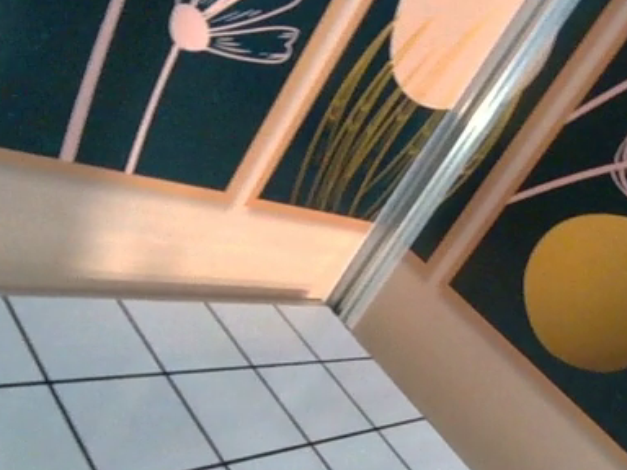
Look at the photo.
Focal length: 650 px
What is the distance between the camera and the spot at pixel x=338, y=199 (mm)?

It's about 776 millimeters away.

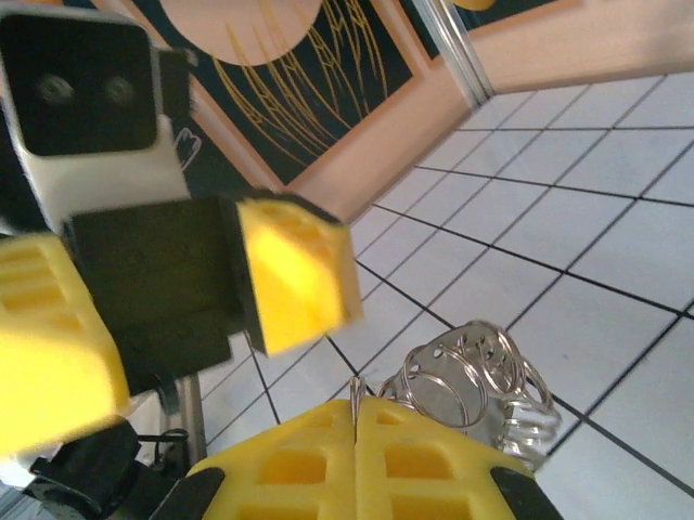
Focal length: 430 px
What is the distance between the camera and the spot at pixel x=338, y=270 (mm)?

It's about 116 millimeters away.

